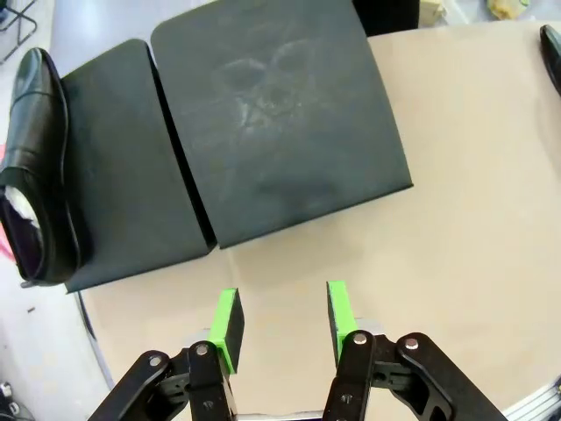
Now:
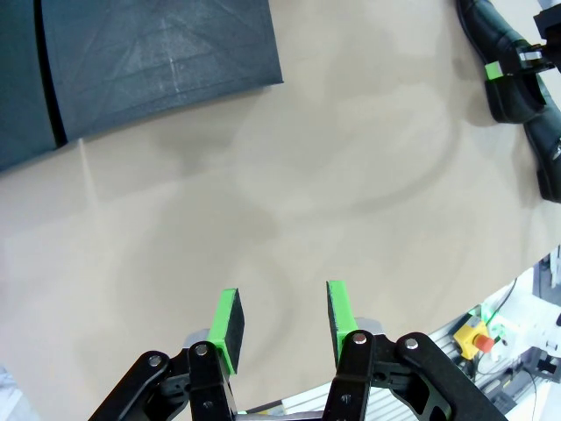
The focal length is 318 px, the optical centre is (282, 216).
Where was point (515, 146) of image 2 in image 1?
out of view
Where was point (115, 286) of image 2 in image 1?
[258, 363]
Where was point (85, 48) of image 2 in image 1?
[227, 163]
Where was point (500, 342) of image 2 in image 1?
out of view
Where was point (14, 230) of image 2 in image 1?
[158, 312]
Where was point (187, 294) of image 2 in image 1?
[325, 370]
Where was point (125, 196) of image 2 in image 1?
[270, 288]
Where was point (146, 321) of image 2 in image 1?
[285, 393]
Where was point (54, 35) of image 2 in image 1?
[193, 149]
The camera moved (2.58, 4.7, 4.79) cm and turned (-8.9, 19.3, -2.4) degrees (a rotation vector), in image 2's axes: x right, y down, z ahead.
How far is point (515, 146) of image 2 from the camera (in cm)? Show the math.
Match in image 1: out of view, so can't triangulate
Depth by eye ~ 45.8 cm
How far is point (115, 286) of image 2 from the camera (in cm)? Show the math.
Match in image 1: (258, 363)
Lens distortion: too large to triangulate
Depth by eye ~ 32.7 cm
